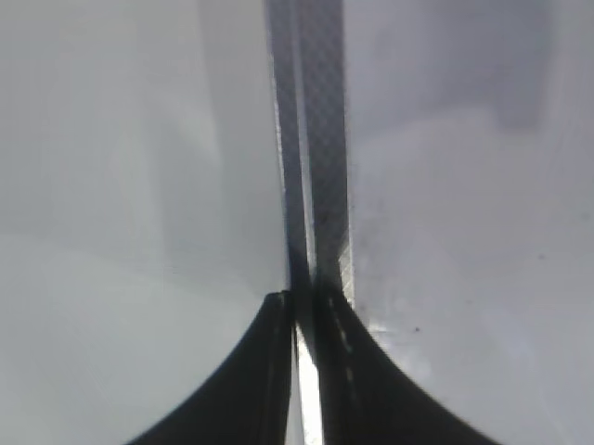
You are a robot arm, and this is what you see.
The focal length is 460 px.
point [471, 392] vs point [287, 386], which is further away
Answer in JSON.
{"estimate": "point [471, 392]"}
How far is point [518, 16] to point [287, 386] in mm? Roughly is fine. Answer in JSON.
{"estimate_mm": 96}
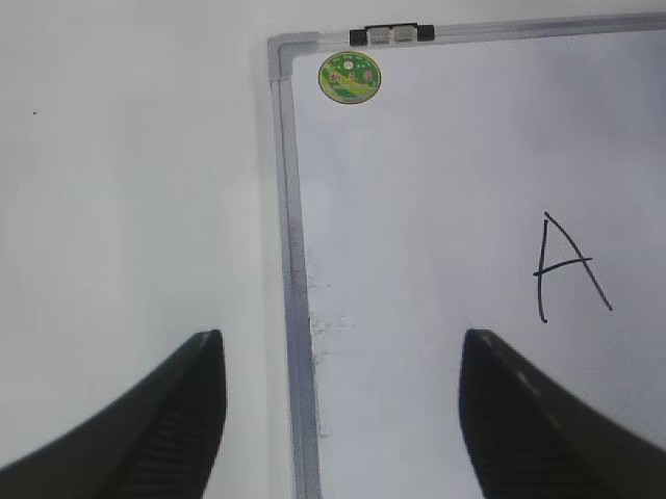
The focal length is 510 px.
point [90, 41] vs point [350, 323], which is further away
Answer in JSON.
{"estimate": "point [90, 41]"}
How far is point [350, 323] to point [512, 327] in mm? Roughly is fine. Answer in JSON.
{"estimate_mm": 118}
